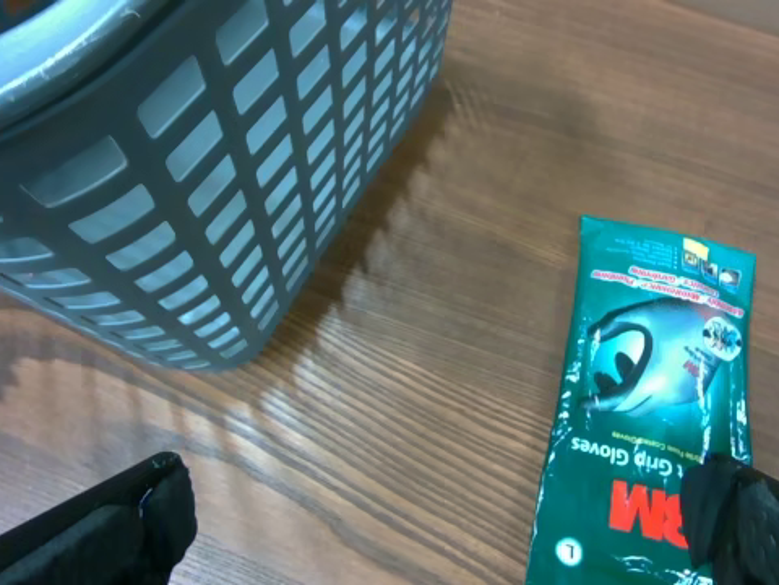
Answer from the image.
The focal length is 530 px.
Without touching the camera, which way should the teal packet be moved sideways so that it's centred horizontally in the frame? Answer: left
Horizontally in the photo, is the path from the teal packet to the basket @ 143,192 to the right or to the left? Answer: left
Look at the basket @ 143,192. Is the teal packet farther from the camera than that, or closer? Answer: farther
Using the basket @ 143,192 as the anchor, which vertical direction in the image is the teal packet? Answer up or down. Answer: down
